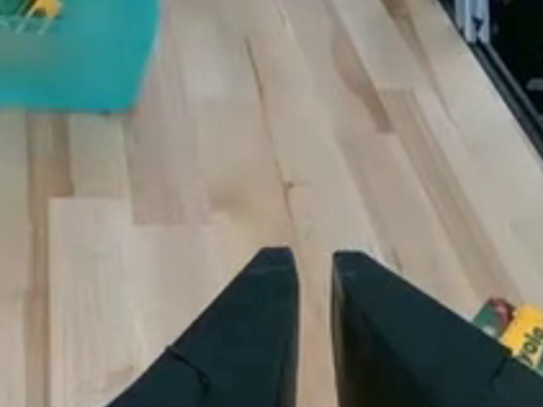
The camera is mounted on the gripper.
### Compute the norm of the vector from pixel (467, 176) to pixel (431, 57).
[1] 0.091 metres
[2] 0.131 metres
[2] 0.131 metres

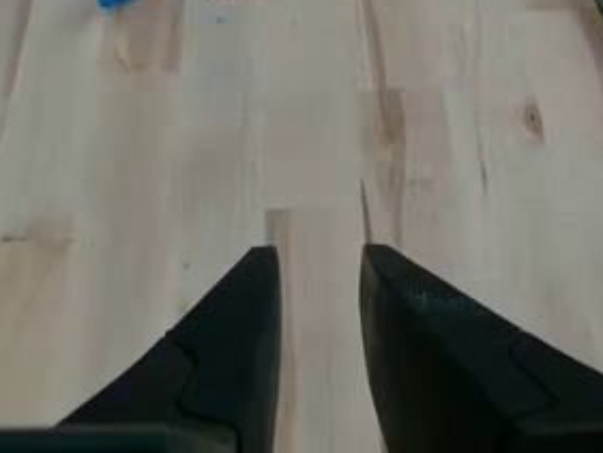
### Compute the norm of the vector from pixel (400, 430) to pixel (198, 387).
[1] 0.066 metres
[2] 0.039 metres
[2] 0.039 metres

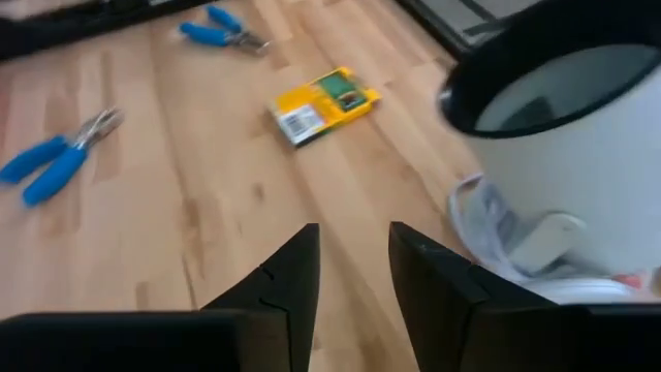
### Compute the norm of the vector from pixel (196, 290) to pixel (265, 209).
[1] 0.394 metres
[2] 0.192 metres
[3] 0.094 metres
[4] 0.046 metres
[3] 0.094 metres

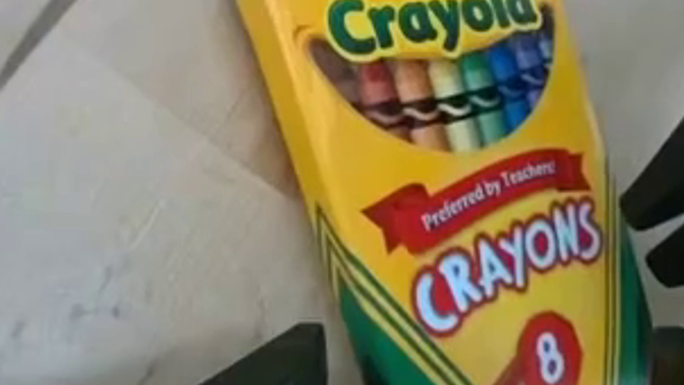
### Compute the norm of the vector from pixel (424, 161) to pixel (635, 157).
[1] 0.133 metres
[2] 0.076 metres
[2] 0.076 metres

